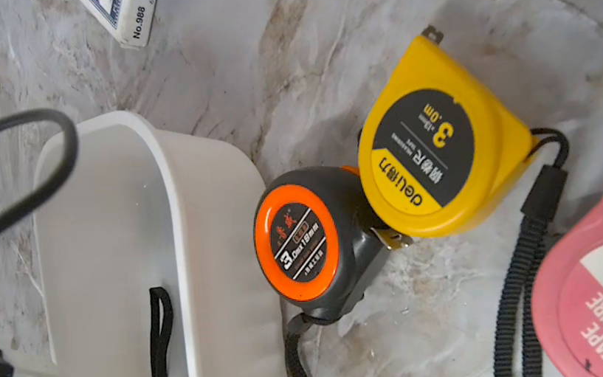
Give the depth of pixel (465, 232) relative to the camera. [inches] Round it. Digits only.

7

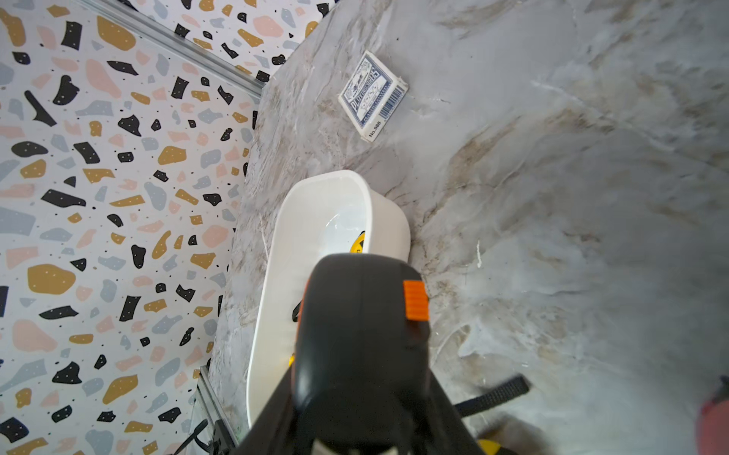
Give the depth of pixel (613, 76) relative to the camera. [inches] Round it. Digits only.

6

